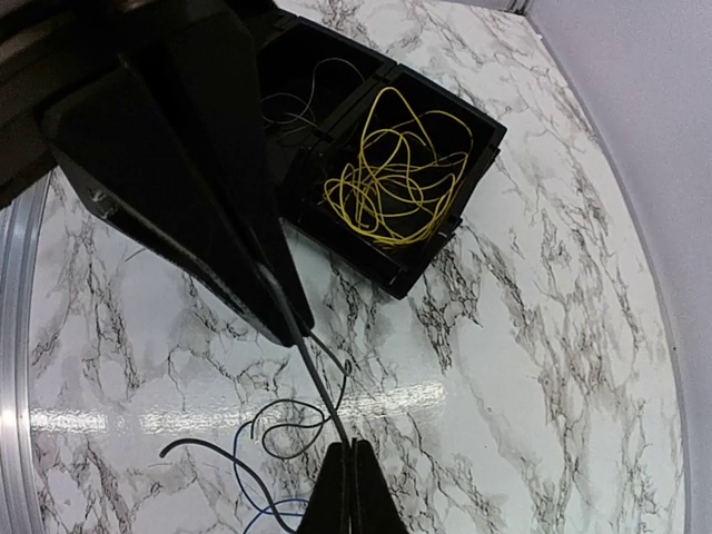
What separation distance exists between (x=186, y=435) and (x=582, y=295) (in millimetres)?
406

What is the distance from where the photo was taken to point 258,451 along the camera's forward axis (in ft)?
0.897

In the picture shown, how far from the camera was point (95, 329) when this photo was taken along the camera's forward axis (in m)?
0.285

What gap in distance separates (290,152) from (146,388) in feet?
0.837

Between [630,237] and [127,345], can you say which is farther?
[630,237]

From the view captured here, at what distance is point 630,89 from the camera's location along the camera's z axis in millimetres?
401

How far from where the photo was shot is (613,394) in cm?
32.6

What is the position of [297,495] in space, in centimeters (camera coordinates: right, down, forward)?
(-3.9, 18.3, 26.5)

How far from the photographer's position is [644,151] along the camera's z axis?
0.400 m

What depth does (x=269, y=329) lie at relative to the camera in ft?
0.314

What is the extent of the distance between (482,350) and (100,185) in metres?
0.327

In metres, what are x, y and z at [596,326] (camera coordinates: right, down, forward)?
(0.269, 0.067, 0.350)

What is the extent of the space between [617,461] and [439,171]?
36.9cm

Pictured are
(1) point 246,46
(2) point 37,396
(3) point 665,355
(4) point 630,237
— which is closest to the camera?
(1) point 246,46

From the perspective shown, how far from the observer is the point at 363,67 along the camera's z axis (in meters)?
0.346

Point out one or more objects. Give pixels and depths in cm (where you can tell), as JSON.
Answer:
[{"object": "yellow cable", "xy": [392, 169]}, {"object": "black tray", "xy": [487, 136], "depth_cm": 32.5}]

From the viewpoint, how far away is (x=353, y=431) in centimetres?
28.8

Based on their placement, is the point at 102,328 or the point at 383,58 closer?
the point at 102,328
